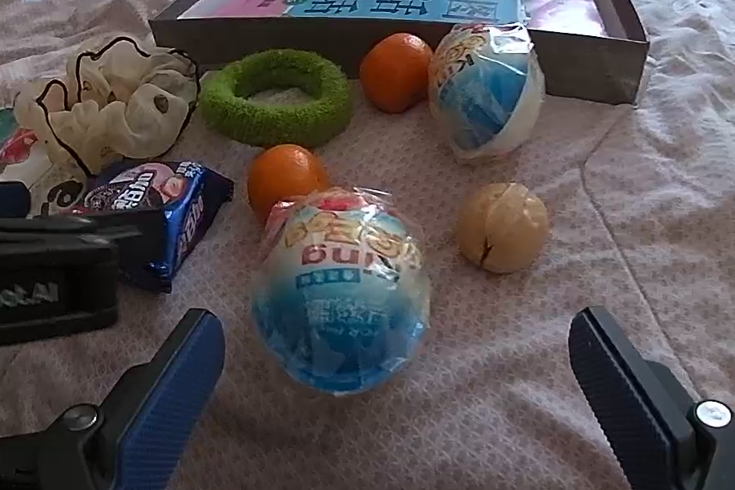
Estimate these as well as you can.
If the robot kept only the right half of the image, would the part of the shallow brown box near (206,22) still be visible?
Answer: no
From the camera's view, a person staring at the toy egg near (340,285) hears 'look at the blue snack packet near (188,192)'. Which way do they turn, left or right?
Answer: left
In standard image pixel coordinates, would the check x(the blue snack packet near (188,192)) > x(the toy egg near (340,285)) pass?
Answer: no
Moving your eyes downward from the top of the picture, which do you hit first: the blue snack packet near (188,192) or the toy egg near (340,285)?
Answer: the blue snack packet
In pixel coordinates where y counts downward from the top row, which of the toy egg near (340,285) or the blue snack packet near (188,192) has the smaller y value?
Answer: the blue snack packet
